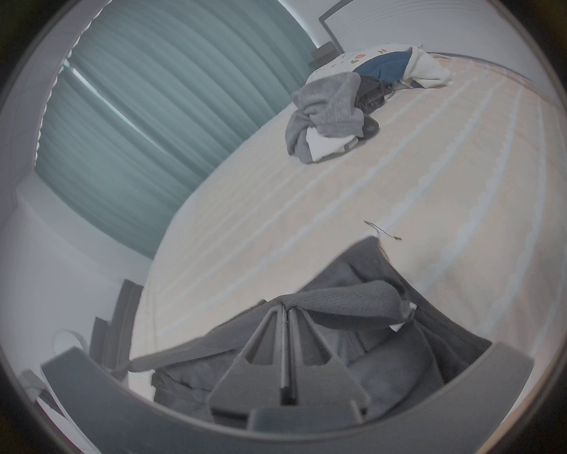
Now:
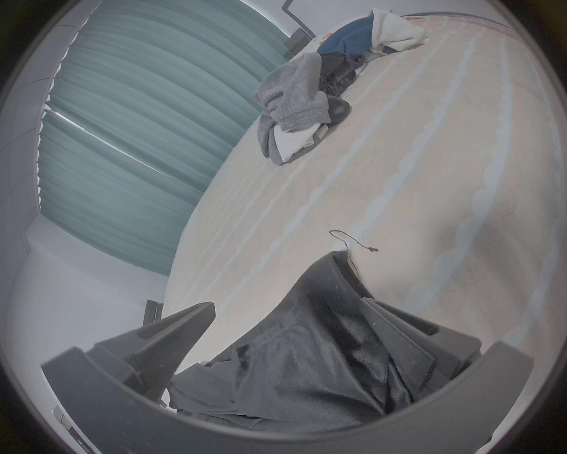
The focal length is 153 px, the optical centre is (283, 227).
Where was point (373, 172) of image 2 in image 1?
[398, 183]
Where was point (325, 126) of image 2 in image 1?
[356, 139]
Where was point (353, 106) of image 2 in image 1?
[381, 128]
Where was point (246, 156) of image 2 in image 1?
[262, 151]
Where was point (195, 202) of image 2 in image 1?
[193, 187]
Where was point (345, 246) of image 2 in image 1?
[377, 234]
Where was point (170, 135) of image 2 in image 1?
[182, 116]
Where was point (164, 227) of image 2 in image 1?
[156, 207]
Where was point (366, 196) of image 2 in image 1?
[392, 200]
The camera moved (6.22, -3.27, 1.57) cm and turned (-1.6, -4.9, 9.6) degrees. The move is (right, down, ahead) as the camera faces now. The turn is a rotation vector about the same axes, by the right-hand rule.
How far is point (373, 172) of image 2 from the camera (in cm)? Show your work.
Match in image 1: (398, 183)
Lens distortion: too large to triangulate
Depth: about 14.4 cm
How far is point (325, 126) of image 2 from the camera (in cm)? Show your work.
Match in image 1: (356, 139)
Lens distortion: too large to triangulate
Depth: about 22.6 cm
